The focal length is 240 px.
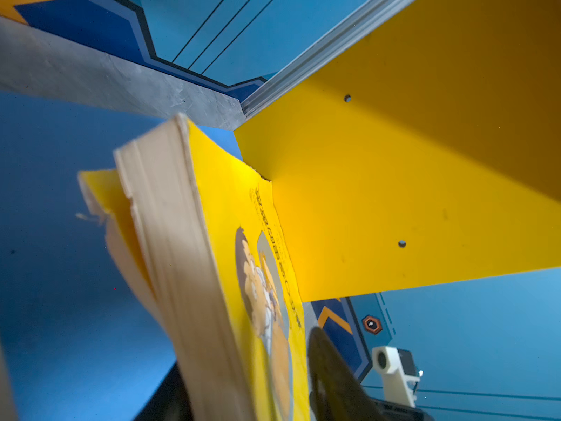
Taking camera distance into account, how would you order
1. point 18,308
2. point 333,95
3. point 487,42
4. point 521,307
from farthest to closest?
point 521,307
point 333,95
point 487,42
point 18,308

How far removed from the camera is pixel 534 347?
1.586ft

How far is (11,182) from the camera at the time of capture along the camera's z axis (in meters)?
0.10

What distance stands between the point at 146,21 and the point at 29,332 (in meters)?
0.39

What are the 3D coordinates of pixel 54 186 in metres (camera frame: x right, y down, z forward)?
(-0.121, -0.012, 0.115)

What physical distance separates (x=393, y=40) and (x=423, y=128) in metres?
0.07

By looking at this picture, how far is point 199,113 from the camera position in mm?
457

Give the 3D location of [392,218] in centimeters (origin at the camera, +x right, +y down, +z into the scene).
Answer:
(9.5, 0.6, 21.4)

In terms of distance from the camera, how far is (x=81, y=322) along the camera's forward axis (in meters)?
0.11

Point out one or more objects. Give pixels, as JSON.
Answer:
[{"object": "yellow book", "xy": [222, 225]}]

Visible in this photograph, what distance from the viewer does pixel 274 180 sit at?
0.26 meters

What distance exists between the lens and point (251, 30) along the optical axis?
423 mm

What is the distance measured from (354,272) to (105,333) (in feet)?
0.66

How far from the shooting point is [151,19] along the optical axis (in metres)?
0.32

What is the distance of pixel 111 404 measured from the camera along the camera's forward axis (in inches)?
4.14

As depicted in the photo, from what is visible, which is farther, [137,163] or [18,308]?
[18,308]

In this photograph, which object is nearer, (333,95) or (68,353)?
(68,353)

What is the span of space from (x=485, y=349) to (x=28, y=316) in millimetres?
702
